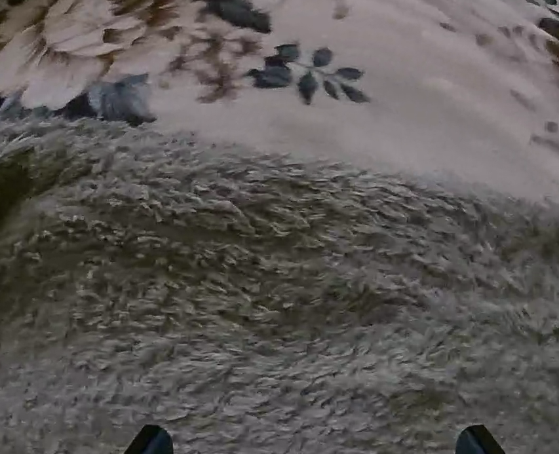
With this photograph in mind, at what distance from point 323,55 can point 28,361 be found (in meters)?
0.25

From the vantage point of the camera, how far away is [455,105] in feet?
0.78

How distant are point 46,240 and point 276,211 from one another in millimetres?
125

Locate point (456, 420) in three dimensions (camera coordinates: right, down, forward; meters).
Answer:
(0.089, 0.094, 0.169)

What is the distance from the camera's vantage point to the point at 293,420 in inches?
6.60

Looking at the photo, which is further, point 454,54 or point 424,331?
point 454,54

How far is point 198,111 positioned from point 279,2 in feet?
0.38

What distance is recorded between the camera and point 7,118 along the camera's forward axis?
232 millimetres

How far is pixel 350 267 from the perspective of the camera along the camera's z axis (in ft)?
0.64

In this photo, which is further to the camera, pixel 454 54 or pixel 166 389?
pixel 454 54

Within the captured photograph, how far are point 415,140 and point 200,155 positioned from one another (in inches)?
4.85

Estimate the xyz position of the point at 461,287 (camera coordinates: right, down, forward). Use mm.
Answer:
(95, 29, 193)

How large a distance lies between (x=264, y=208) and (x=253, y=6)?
16.8 centimetres

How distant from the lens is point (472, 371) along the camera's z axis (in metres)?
0.18

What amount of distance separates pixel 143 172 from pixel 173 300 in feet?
0.24

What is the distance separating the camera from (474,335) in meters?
0.18

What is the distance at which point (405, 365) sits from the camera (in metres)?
0.18

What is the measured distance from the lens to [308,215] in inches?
8.00

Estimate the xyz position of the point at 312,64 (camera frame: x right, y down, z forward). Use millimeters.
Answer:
(19, -107, 247)

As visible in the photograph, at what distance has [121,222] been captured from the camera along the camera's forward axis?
197mm

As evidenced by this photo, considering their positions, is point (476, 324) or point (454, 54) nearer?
point (476, 324)
